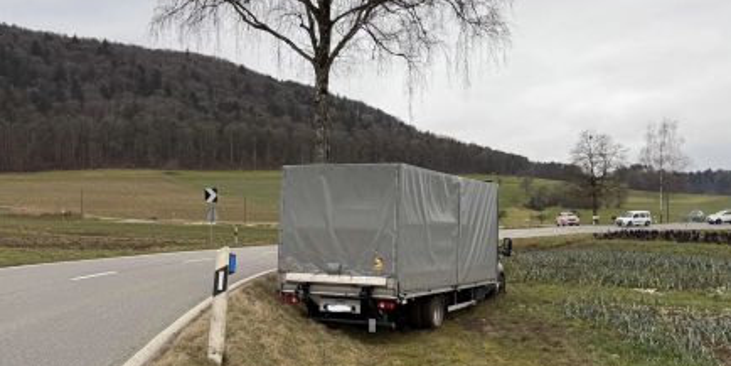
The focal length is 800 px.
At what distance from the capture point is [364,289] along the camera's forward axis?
1272 cm

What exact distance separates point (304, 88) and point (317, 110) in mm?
1868

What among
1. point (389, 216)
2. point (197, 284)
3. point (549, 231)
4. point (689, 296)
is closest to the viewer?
point (389, 216)

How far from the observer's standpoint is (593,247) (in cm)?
3781

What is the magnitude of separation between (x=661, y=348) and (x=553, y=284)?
10.8 metres

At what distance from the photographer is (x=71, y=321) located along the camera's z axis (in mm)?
10081

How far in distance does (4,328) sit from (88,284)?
547cm

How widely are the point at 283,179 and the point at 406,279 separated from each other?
2899mm

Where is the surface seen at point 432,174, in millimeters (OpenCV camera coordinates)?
(1190, -148, 14210)

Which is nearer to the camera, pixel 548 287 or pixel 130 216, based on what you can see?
pixel 548 287

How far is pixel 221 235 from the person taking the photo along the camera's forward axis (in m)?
45.5

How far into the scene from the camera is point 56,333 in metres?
9.14

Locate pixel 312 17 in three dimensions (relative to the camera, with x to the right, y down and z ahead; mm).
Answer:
(-1194, -3720, 18107)

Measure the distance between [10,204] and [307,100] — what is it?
63.2m

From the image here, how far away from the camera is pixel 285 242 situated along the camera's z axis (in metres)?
13.6

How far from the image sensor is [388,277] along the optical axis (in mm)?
12547

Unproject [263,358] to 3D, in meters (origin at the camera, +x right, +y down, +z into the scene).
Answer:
(-1.12, 1.93, 8.70)

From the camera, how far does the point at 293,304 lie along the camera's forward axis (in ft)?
46.0

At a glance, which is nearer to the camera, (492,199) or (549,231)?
(492,199)

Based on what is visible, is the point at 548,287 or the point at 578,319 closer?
the point at 578,319

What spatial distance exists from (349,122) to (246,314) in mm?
27945

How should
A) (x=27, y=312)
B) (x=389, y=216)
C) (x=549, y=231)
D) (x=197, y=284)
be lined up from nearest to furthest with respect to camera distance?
1. (x=27, y=312)
2. (x=389, y=216)
3. (x=197, y=284)
4. (x=549, y=231)

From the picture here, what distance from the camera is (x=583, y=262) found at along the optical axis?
2664cm
